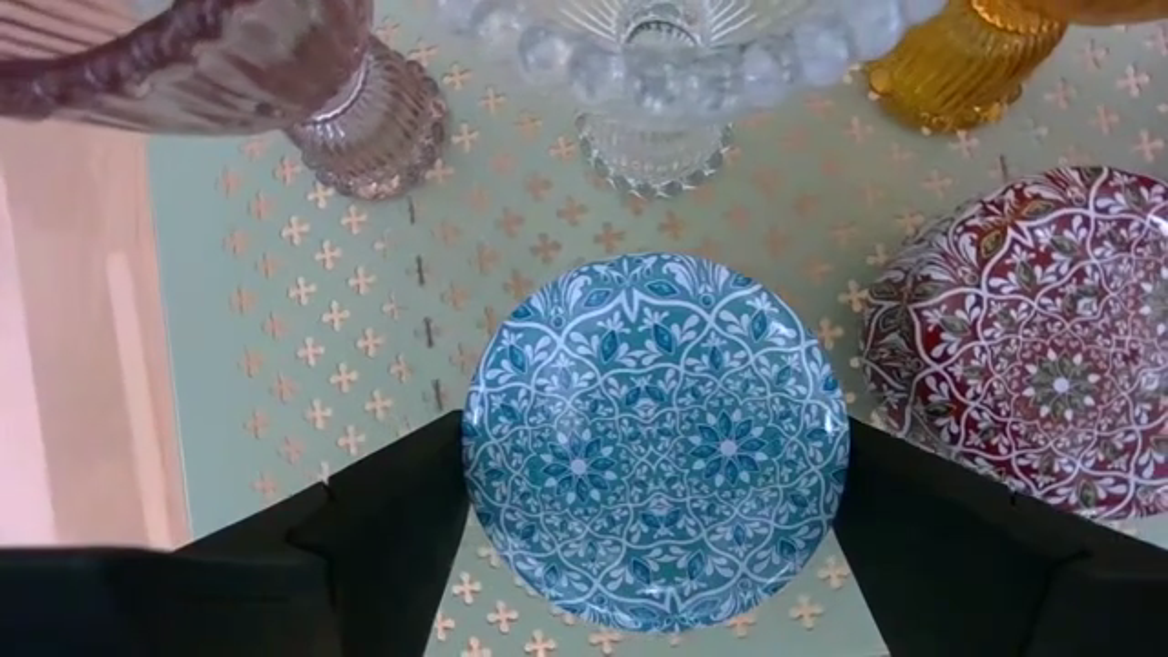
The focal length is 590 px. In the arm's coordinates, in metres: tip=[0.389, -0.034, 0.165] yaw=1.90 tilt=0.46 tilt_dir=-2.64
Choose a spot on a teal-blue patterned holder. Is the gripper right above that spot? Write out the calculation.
Teal-blue patterned holder: at (659, 427)
Spot straight below the gripper: (643, 437)
Error right in the picture ≈ 0.003 m
Error up in the picture ≈ 0.003 m
Picture right, in the arm's axes = (cos(yaw), sin(yaw)) = (cos(1.90), sin(1.90)) = (-0.323, 0.946)
Picture up, in the arm's axes = (-sin(yaw), cos(yaw)) = (-0.946, -0.323)
Move = error right · picture right + error up · picture up = 0.003 · (-0.323, 0.946) + 0.003 · (-0.946, -0.323) = (-0.004, 0.002) m
Target = tip + move = (0.389, -0.034) + (-0.004, 0.002) = (0.385, -0.032) m
Distance to move = √((-0.004)² + 0.002²) = 0.004 m
Lined up (within 0.02 m)? 0.004 < 0.02, so yes
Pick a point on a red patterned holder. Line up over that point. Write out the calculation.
Red patterned holder: at (1041, 338)
Spot straight below the gripper: (643, 437)
Error right in the picture ≈ 0.067 m
Error up in the picture ≈ 0.017 m
Picture right, in the arm's axes = (cos(yaw), sin(yaw)) = (cos(1.90), sin(1.90)) = (-0.323, 0.946)
Picture up, in the arm's axes = (-sin(yaw), cos(yaw)) = (-0.946, -0.323)
Move = error right · picture right + error up · picture up = 0.067 · (-0.323, 0.946) + 0.017 · (-0.946, -0.323) = (-0.038, 0.058) m
Target = tip + move = (0.389, -0.034) + (-0.038, 0.058) = (0.351, 0.024) m
Distance to move = √((-0.038)² + 0.058²) = 0.069 m
Already lined up (within 0.02 m)? 0.069 ≥ 0.02, so no
